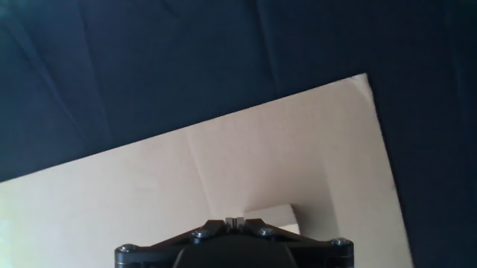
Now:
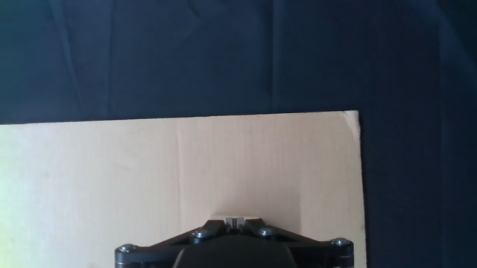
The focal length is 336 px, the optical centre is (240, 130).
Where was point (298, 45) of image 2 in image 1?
[289, 19]
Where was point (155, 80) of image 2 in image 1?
[150, 94]
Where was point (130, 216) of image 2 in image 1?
[165, 232]
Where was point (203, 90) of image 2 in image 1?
[202, 92]
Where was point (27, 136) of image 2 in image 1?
[39, 182]
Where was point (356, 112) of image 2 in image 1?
[364, 74]
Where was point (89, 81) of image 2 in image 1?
[83, 112]
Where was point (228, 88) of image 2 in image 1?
[227, 83]
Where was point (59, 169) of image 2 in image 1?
[82, 206]
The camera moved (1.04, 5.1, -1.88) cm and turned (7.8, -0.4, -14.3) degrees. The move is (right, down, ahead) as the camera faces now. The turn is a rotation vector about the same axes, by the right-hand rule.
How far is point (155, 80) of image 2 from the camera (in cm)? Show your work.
Match in image 1: (150, 94)
Lens distortion: small
Without the rotation = (150, 94) rotated by (-7.8, 0.4, 14.3) degrees = (159, 119)
Parallax in y = 119 − 80 = 39 px
Pixels from centre = 119 − 130 = -11 px
Depth = (focal length × move down − pixels from centre × move ahead) ÷ parallax = (336 × 5.1 − (-11) × (-1.88)) ÷ 39 = (1713.6 − 20.68) ÷ 39 = 1692.92 ÷ 39 = 43.4 cm
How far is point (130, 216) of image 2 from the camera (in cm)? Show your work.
Match in image 1: (165, 232)
Lens distortion: small
Without the rotation = (165, 232) rotated by (-7.8, 0.4, 14.3) degrees = (134, 261)
Parallax in y = 261 − 216 = 45 px
Pixels from centre = 261 − 130 = 131 px
Depth = (focal length × move down − pixels from centre × move ahead) ÷ parallax = (336 × 5.1 − 131 × (-1.88)) ÷ 45 = (1713.6 − (-246.28)) ÷ 45 = 1959.88 ÷ 45 = 43.6 cm
